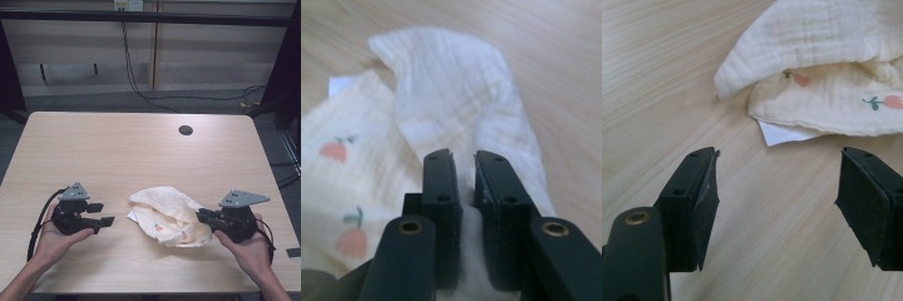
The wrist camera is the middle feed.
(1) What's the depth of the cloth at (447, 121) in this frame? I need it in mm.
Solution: 179 mm.
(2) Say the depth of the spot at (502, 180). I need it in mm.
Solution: 88 mm.
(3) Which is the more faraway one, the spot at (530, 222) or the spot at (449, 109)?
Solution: The spot at (449, 109).
